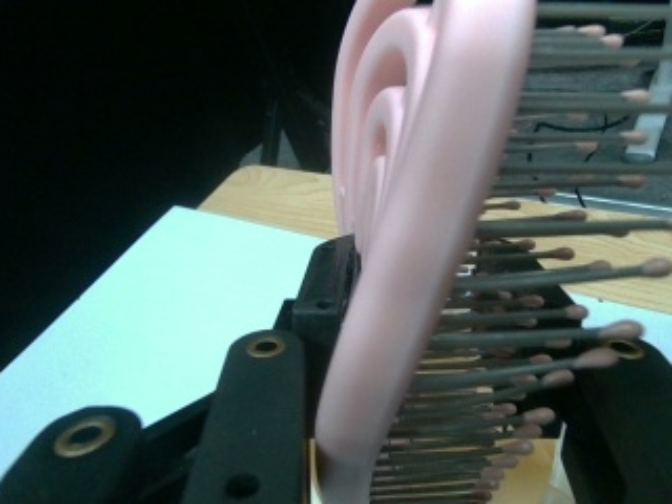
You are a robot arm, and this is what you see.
I need to know: is the brush located at column 410, row 211 nearer the camera than pixel column 410, row 427 is? Yes or no?
yes

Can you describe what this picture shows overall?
A black robotic gripper is at the front, with a pink item that has many thin grey bristles held between its jaws. Behind it are a pale, flat sheet and a light wooden surface. The upper left of the background is very dark.

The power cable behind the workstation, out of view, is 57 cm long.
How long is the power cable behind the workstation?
The power cable is 57 cm long.

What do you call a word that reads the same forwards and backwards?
A palindrome

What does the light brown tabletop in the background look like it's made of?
Wood, or a wood-look laminate

Let me know the depth of pixel column 160, row 51.
roughly 43.7 inches

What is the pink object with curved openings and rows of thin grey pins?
It is a hairbrush.

The brush located at column 410, row 211 from pixel column 410, row 427, distance?
roughly 1.8 inches

What's the length of the vector from pixel column 160, row 51 to pixel column 274, row 171?
roughly 31.3 inches

